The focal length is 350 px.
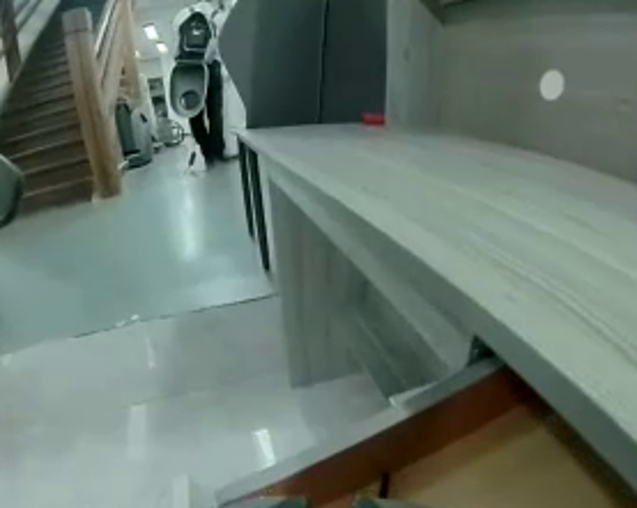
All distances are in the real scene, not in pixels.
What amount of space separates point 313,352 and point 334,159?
69.4 centimetres

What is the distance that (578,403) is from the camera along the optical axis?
0.220ft

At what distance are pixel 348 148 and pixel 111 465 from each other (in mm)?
944

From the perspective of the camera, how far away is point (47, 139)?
258.1cm

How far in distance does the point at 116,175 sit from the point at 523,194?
268.9 cm

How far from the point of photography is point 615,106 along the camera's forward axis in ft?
1.293

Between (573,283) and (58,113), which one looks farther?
(58,113)

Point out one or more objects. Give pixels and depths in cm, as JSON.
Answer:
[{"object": "drawer", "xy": [359, 444], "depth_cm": 16.6}]

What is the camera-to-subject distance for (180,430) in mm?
843

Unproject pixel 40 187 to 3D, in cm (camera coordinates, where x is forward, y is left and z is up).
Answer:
(232.2, 211.5, 60.6)

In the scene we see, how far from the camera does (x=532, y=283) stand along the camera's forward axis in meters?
0.114

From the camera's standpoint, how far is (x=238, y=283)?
3.366 feet

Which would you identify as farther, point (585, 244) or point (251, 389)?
point (251, 389)

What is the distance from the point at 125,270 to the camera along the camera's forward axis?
118.4cm

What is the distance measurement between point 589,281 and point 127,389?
3.612ft

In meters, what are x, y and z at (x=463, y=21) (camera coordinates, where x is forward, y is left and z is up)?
(0.652, -0.288, 0.493)

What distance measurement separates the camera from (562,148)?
0.492 meters

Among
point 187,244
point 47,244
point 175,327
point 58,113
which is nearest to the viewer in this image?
point 175,327
